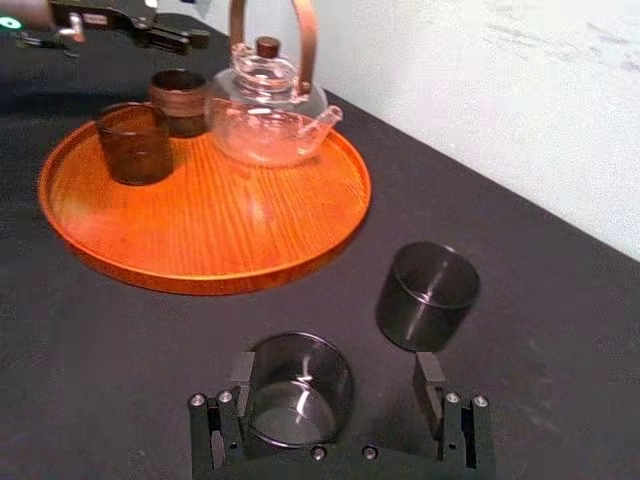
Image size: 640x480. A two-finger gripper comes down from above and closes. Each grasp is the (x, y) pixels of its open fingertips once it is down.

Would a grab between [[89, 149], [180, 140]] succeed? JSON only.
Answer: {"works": true}

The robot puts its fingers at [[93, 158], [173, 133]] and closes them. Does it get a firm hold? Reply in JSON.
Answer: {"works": true}

